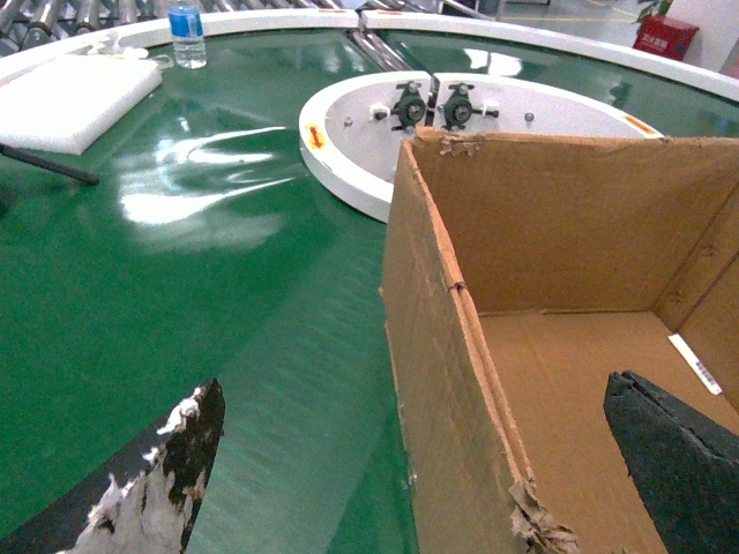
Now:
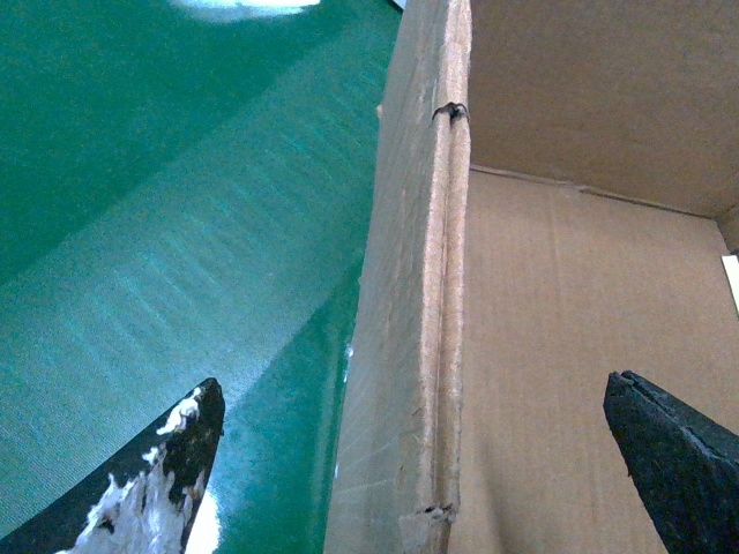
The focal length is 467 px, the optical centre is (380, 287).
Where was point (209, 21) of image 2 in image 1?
[233, 255]
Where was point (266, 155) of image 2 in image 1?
[299, 342]
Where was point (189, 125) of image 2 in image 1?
[236, 333]
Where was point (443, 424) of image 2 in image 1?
[513, 442]
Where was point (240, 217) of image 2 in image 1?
[291, 394]
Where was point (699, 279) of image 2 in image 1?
[658, 359]
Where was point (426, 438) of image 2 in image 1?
[507, 450]
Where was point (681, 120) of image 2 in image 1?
[593, 250]
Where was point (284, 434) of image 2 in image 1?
out of view
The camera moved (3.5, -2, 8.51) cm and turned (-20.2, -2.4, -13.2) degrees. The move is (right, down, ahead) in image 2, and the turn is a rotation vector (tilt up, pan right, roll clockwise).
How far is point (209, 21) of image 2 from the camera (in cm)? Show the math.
In image 1: (233, 255)
Lens distortion: small
Without the rotation = (233, 255) rotated by (20.2, 2.4, 13.2) degrees = (272, 46)
Disparity in x = 272 − 209 = 63 px
Pixels from centre = 272 − 380 = -108 px
Depth = (focal length × move right − pixels from centre × move ahead) ÷ disparity = (467 × 3.5 − (-108) × 8.51) ÷ 63 = (1634.5 − (-919.08)) ÷ 63 = 2553.58 ÷ 63 = 40.5 cm
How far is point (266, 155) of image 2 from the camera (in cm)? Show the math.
In image 1: (299, 342)
Lens distortion: small
Without the rotation = (299, 342) rotated by (20.2, 2.4, 13.2) degrees = (326, 158)
Disparity in x = 326 − 266 = 60 px
Pixels from centre = 326 − 380 = -54 px
Depth = (focal length × move right − pixels from centre × move ahead) ÷ disparity = (467 × 3.5 − (-54) × 8.51) ÷ 60 = (1634.5 − (-459.54)) ÷ 60 = 2094.04 ÷ 60 = 34.9 cm
